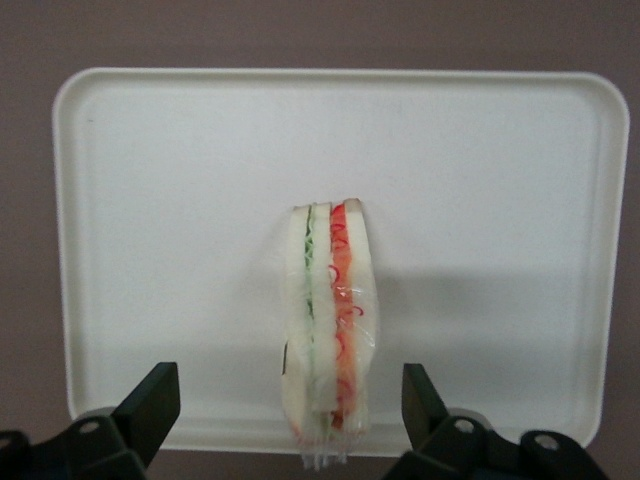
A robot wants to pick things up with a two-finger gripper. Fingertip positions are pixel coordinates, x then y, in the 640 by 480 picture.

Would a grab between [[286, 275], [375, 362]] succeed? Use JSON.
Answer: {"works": false, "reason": "slips"}

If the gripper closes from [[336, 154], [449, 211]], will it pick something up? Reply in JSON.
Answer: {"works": false, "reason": "misses"}

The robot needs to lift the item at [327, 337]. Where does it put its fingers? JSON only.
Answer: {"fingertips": [[266, 318], [395, 316]]}

